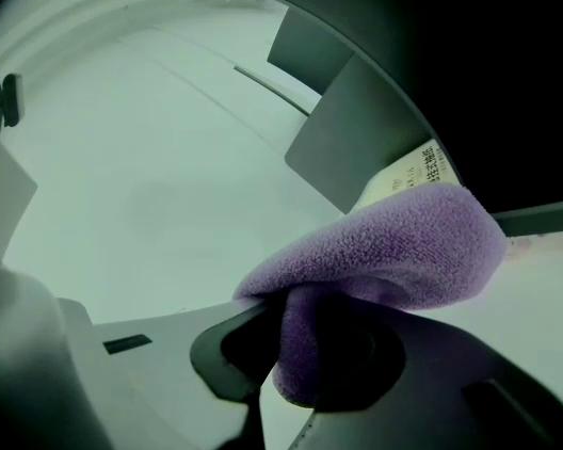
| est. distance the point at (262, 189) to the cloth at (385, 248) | 533 mm |
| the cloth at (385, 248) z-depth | 70 mm |
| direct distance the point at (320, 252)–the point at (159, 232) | 523 mm |
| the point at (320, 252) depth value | 85 mm |
